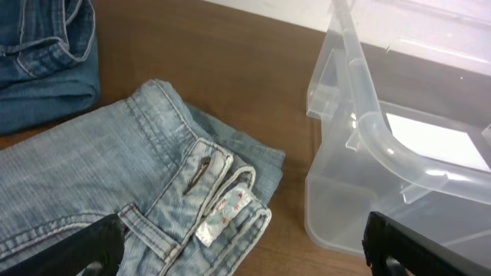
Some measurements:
Prompt: If you guide a person sharing the camera's view toward the light denim located at (111, 164) by clock directions, with 12 straight ahead, is it closer to 3 o'clock or 9 o'clock?
1: 3 o'clock
2: 9 o'clock
Response: 2

Prompt: Hit the jeans located at (50, 89) from its left side, as seen in the image: would it move toward the picture's middle?
1: no
2: yes
Response: 2

Prompt: Is a right pan the correct fix for the container located at (401, 163) being off-centre?
1: yes
2: no
Response: 1

